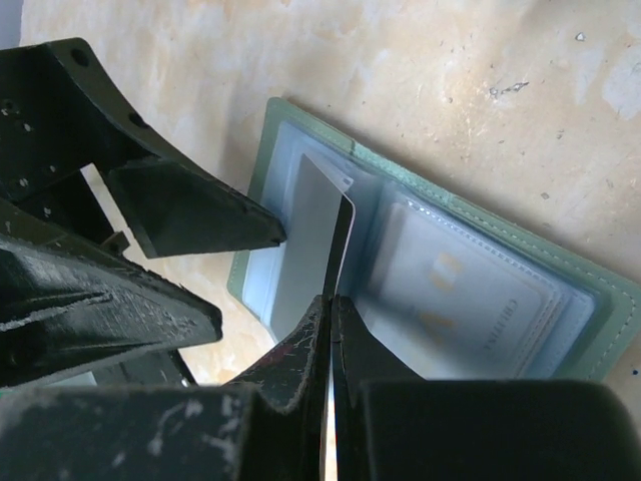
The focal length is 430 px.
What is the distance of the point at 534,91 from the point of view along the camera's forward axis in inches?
4.80

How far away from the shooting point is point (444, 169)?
0.472 ft

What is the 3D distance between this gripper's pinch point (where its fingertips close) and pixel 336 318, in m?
0.03

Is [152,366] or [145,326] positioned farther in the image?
[152,366]

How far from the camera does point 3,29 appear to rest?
51.1cm

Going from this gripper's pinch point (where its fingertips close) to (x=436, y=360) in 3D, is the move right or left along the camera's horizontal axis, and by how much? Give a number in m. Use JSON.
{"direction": "right", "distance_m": 0.032}

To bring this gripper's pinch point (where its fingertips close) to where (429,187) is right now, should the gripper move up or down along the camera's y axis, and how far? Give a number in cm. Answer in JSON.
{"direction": "up", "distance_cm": 3.9}

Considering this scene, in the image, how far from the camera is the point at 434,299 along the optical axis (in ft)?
0.44

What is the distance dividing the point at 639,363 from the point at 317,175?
11.8 centimetres

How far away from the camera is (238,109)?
22.1 cm

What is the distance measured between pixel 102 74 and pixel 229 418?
19.6cm

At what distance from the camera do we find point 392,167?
0.15m

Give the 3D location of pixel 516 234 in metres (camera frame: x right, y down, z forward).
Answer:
(0.057, -0.002, 0.122)

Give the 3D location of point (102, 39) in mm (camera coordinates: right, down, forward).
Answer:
(-163, -151, 334)

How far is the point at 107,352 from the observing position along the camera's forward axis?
0.489ft

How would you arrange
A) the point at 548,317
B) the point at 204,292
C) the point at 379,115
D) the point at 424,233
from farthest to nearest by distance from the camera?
the point at 204,292 → the point at 379,115 → the point at 424,233 → the point at 548,317

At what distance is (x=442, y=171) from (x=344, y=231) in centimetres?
3.9

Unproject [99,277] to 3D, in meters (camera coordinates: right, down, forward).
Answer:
(-0.066, 0.011, 0.134)

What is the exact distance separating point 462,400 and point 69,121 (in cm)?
20.3

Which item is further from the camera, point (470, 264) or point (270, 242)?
point (270, 242)

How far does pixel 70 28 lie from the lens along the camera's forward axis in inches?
14.87

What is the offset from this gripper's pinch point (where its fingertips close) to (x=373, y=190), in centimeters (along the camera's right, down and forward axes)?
(1.3, -3.9, 0.0)

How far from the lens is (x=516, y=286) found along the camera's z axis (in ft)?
0.38

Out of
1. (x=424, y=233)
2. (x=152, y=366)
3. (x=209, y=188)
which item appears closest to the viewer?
(x=424, y=233)

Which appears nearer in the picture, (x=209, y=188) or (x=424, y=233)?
(x=424, y=233)

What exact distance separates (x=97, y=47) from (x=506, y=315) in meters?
0.36

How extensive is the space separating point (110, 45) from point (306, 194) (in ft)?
0.80
